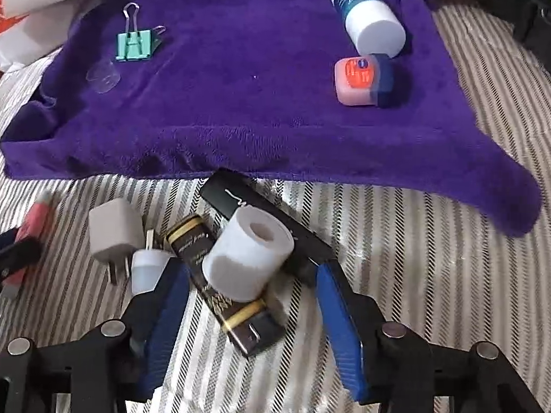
Prompt: versus the white tape roll, is the purple towel at x=239, y=89 farther or closer in camera depth?
1: farther 2: closer
Response: 1

Prompt: Is the white tape roll too wide to fit between gripper fingers opened all the way to 1.4 cm?
1: Yes 2: No
Response: 1

Prompt: On screen, relative to the white tape roll, is the purple towel at x=239, y=89 up or down?
1: down 2: up
Response: 2

